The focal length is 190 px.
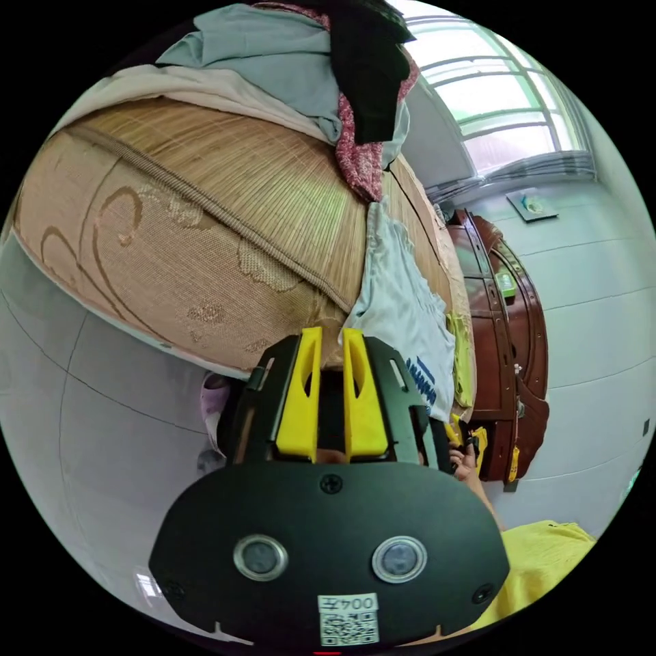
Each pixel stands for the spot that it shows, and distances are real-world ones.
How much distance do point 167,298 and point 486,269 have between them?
7.164 ft

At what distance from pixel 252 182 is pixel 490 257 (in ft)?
7.85

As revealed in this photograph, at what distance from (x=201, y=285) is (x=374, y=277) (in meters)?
0.27

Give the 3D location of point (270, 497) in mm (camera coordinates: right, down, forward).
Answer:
(-18, 47, 41)

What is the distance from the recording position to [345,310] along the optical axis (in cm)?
27.3

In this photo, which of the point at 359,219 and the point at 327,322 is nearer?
the point at 327,322

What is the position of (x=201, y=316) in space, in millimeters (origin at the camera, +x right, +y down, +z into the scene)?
(-147, -20, 186)

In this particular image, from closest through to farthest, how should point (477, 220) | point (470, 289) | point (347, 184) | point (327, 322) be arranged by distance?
1. point (327, 322)
2. point (347, 184)
3. point (470, 289)
4. point (477, 220)

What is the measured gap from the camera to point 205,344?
0.704 ft

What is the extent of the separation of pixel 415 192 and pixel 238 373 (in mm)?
1590

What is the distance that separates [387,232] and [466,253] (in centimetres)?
183.5

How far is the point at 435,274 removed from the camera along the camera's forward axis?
939mm

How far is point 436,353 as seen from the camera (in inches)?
22.55

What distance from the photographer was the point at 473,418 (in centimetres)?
101.9

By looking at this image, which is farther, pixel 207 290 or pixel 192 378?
pixel 192 378

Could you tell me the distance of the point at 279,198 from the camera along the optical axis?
21.5cm

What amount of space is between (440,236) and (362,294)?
1831 millimetres

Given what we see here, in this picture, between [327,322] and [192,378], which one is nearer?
[327,322]

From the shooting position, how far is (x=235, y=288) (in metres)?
0.18

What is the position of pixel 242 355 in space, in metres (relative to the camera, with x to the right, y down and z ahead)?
(-0.122, 0.028, 0.244)

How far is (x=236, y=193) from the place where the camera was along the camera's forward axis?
166 millimetres

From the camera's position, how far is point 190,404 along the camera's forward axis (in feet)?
2.03

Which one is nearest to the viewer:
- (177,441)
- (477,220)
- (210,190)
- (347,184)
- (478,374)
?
(210,190)
